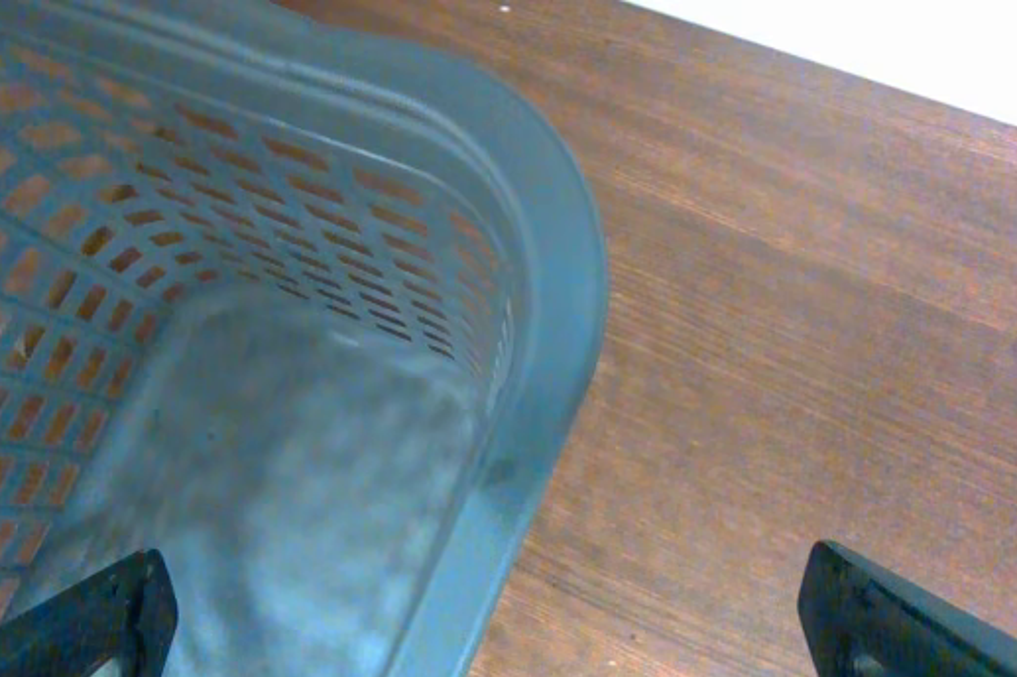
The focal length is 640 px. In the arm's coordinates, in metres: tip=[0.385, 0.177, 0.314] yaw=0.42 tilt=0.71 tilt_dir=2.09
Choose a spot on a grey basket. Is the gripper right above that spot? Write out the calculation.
Grey basket: pixel (235, 288)
Where the gripper would land: (502, 565)
Offset right in the image: about -0.198 m
Offset up in the image: about 0.157 m
Image right, in the arm's axes = (cos(yaw), sin(yaw)) = (cos(0.42), sin(0.42)) = (0.913, 0.408)
Image up, in the arm's axes = (-sin(yaw), cos(yaw)) = (-0.408, 0.913)
Move = offset right * image right + offset up * image up = -0.198 * (0.913, 0.408) + 0.157 * (-0.408, 0.913) = (-0.245, 0.063) m
Goal = tip + move = (0.385, 0.177) + (-0.245, 0.063) = (0.140, 0.240) m
Length of the move = sqrt((-0.245)^2 + 0.063^2) = 0.253 m
Lined up (within 0.02 m)? 0.253 >= 0.02, so no
